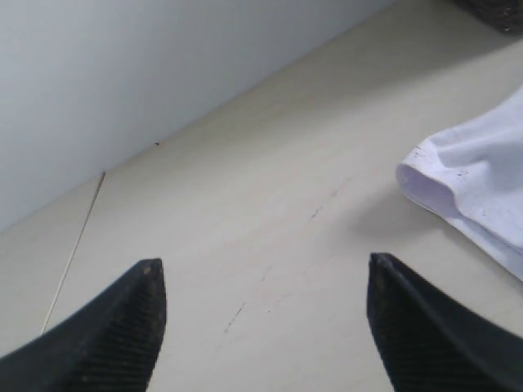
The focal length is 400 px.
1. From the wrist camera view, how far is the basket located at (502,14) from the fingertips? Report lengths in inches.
17.0 in
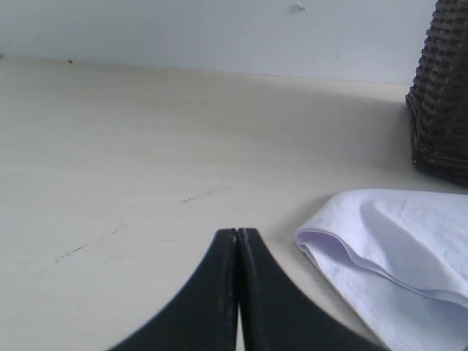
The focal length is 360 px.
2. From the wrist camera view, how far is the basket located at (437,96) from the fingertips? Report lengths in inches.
15.9 in
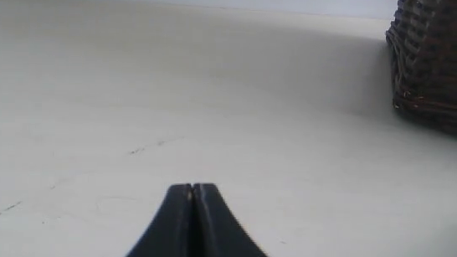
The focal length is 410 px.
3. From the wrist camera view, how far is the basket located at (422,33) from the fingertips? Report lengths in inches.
15.9 in
